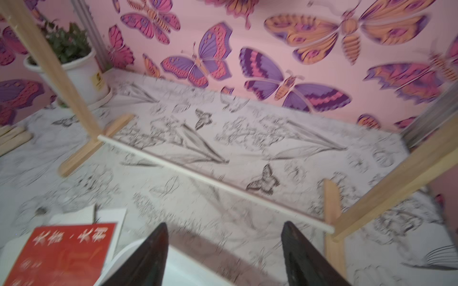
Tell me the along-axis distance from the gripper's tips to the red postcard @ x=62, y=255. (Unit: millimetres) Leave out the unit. 101
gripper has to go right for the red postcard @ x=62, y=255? No.
